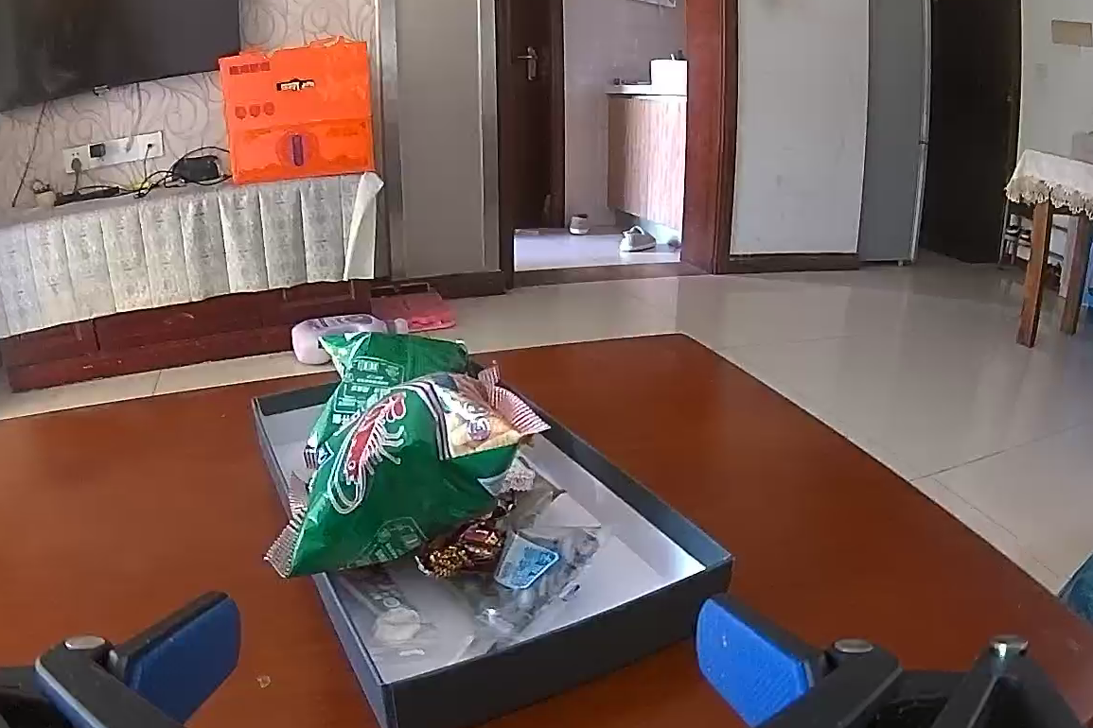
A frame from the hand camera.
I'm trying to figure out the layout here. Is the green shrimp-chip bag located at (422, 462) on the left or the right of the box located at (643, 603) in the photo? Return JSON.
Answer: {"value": "left"}
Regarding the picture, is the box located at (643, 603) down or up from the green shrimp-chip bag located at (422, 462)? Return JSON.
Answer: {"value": "down"}
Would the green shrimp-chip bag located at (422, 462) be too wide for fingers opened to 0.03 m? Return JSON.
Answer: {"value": true}
